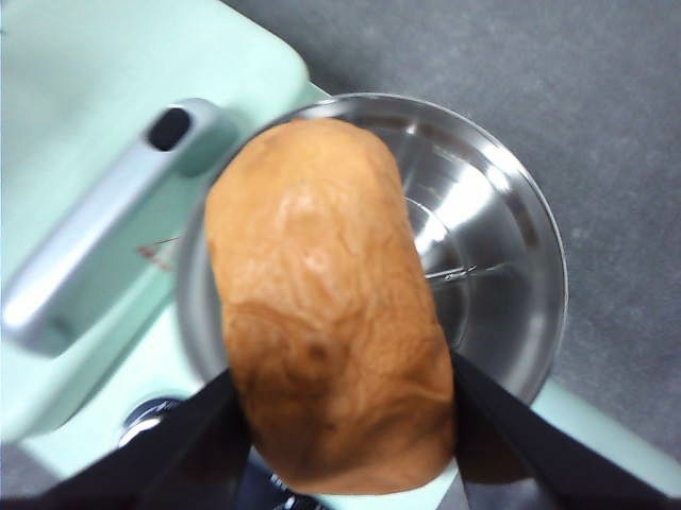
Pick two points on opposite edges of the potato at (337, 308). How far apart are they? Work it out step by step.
Physical span ≈ 4.5 cm
Opposite edges: (225, 341), (427, 283)
Span in pixels = sqrt((427 - 225)^2 + (341 - 283)^2) = 210 px
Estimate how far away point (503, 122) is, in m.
0.362
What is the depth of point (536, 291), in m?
0.197
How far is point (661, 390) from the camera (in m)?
0.321
